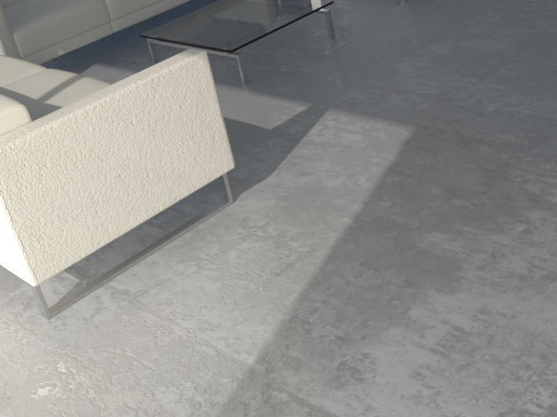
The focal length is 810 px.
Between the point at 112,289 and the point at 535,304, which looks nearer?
the point at 535,304

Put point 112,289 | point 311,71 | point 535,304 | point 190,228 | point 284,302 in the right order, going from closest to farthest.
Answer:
point 535,304
point 284,302
point 112,289
point 190,228
point 311,71

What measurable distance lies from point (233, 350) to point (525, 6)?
2.75 metres

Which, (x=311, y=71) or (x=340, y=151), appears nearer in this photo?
(x=340, y=151)

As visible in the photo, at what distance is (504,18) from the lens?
4.03 m

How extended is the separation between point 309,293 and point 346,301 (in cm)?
12

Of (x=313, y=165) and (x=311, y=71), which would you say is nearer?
(x=313, y=165)

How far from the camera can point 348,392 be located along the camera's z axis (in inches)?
78.9

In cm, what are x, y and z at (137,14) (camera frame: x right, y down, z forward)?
(-82, -113, 469)

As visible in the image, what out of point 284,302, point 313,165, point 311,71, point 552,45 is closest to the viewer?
point 284,302

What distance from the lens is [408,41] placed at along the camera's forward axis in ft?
13.2

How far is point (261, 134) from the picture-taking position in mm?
3401

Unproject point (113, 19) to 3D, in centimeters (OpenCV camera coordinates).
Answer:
(-94, -107, 459)

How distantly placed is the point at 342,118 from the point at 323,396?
1608mm

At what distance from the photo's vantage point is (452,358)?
203cm

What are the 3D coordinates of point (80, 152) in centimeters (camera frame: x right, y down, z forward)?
(-58, -17, 240)

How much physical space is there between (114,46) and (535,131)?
2.87 metres

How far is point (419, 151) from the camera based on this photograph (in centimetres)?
299

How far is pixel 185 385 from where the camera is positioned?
2.15m

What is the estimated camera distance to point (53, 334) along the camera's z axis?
2.46 metres

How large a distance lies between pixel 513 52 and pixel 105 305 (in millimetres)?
2179

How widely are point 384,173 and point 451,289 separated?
74cm

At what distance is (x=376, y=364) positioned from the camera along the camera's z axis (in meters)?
2.07
